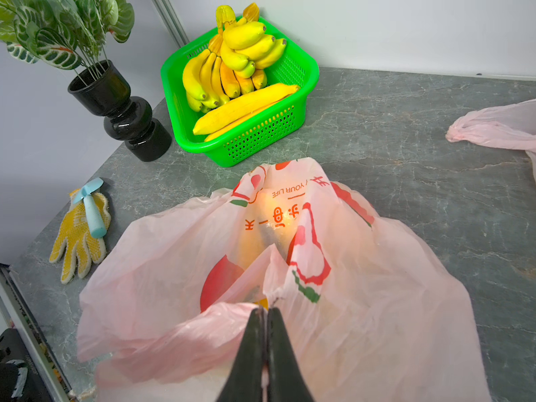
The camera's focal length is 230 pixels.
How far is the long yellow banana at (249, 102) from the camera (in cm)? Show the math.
Physical size ≈ 18.2 cm
Edges: (193, 130), (286, 85)
Size in the image = √((286 - 193)² + (130 - 85)²) = 103 px
Depth = focal length · physical size / size in the image = 230 · 18.2 / 103 = 40.6 cm
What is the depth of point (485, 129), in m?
0.243
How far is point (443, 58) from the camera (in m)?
0.405
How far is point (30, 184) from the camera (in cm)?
50.0
